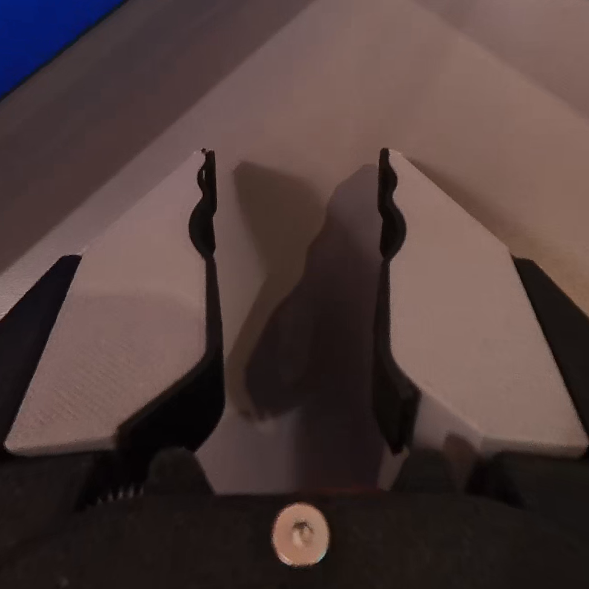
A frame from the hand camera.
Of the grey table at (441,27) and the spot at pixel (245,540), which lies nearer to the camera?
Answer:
spot at pixel (245,540)
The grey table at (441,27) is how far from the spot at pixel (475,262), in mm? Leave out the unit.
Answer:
115
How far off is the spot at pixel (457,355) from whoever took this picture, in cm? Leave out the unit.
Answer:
7.6
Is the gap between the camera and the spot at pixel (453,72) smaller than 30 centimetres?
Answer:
yep
